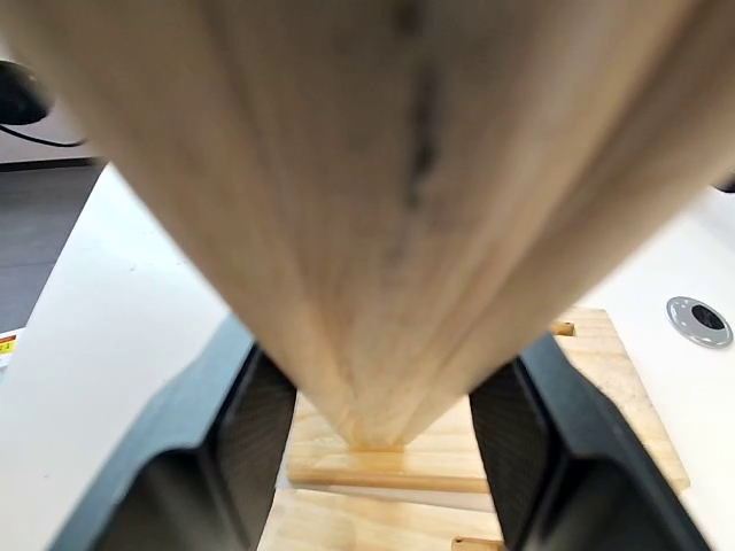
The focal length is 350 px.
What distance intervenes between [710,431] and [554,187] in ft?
0.971

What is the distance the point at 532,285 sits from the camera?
56mm

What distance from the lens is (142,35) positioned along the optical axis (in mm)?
35

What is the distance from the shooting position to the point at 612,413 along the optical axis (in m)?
0.057

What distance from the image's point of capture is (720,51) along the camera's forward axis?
34 millimetres

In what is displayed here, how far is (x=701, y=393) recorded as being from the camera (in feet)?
0.817

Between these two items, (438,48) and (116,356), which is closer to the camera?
(438,48)

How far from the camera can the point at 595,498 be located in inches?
2.13

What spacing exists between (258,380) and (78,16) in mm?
55

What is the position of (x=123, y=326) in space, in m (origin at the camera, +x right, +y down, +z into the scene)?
(-0.189, 0.026, 0.264)

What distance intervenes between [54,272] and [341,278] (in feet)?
1.179

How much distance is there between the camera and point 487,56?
0.117ft

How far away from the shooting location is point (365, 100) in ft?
0.128

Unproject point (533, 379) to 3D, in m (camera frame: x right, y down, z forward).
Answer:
(0.029, 0.016, 0.063)

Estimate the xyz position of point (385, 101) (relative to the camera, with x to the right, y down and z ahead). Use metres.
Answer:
(0.001, -0.021, 0.039)

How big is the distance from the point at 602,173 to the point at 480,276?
0.021m

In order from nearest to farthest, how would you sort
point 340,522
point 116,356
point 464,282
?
point 464,282 → point 340,522 → point 116,356

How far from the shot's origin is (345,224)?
0.163 feet

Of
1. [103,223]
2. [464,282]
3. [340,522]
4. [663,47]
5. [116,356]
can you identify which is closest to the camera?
[663,47]

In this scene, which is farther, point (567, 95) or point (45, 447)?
point (45, 447)

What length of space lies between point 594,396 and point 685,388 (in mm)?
273

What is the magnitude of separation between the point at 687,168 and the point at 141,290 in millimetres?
334

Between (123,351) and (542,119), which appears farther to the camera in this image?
(123,351)
